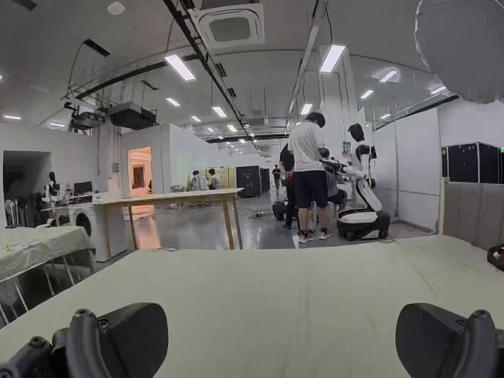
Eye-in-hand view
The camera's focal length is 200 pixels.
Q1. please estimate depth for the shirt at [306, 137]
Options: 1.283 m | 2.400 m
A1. 2.400 m

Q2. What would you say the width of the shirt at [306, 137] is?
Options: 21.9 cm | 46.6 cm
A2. 46.6 cm

